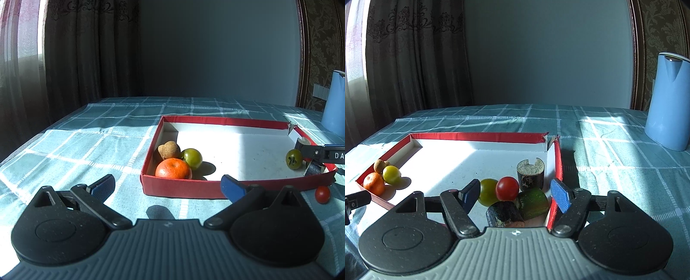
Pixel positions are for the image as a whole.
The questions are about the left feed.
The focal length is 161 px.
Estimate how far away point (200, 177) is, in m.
0.215
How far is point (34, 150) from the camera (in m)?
0.272
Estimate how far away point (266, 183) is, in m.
0.155
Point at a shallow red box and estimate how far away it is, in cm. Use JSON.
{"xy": [183, 188], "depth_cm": 17.2}
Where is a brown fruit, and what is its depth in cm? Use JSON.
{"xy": [168, 149], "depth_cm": 20.8}
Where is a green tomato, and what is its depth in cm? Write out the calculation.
Location: (192, 158)
Edge pixels: (184, 149), (200, 165)
Span in pixels = √((200 − 184)² + (165 − 149)²) = 23 px
Physical span ≈ 3.0 cm
Distance from the camera = focal length × physical span / span in pixels = 161 × 3.0 / 23 = 21.0 cm
